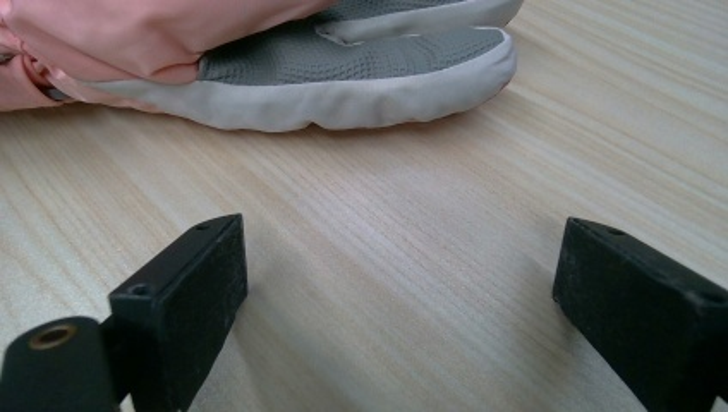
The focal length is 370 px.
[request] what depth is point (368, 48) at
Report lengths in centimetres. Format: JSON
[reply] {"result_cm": 11}
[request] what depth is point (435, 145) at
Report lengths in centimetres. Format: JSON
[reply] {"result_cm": 13}
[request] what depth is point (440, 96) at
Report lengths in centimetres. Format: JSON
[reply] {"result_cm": 11}
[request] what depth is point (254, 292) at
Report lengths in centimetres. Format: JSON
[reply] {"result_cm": 10}
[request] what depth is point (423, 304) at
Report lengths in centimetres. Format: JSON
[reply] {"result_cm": 10}
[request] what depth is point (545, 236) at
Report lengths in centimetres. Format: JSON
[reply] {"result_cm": 11}
